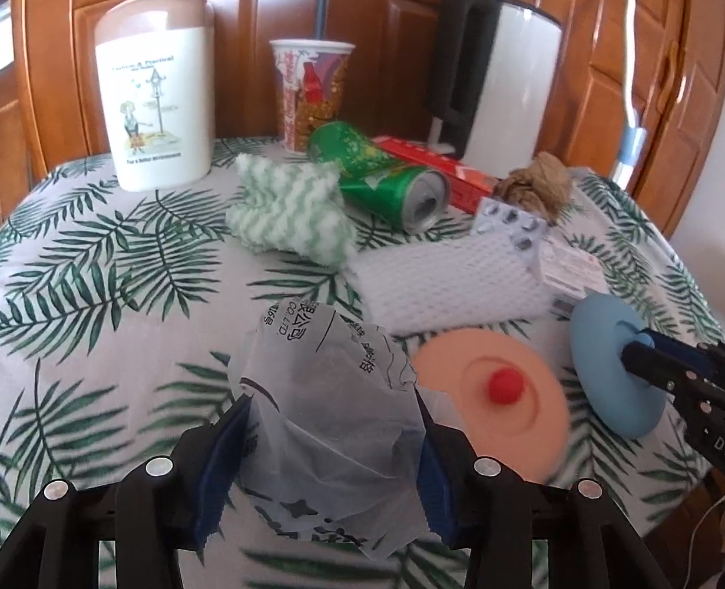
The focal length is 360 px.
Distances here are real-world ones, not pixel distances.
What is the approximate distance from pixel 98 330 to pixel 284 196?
0.138 m

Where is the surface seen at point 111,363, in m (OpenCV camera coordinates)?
(-0.129, 0.035, 0.153)

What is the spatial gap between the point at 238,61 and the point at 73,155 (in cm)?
26.4

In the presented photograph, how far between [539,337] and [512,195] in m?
0.151

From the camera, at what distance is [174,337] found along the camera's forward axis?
0.567ft

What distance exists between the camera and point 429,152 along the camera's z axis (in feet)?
1.172

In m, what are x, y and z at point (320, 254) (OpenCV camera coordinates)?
(-0.024, -0.023, 0.207)

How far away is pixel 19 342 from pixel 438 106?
41.8 cm

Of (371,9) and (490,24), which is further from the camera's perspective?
(371,9)

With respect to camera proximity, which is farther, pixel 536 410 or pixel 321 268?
pixel 321 268

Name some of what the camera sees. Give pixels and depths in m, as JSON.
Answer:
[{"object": "crumpled plastic bag", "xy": [331, 400], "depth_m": 0.087}]

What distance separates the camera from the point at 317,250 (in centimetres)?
20.6

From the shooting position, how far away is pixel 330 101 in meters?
0.343

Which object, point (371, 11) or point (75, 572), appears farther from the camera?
point (371, 11)

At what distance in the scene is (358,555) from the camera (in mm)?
111

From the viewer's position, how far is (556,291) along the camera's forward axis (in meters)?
0.230

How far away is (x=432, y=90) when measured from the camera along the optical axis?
0.335 meters

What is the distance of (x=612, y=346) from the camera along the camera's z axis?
0.555 ft
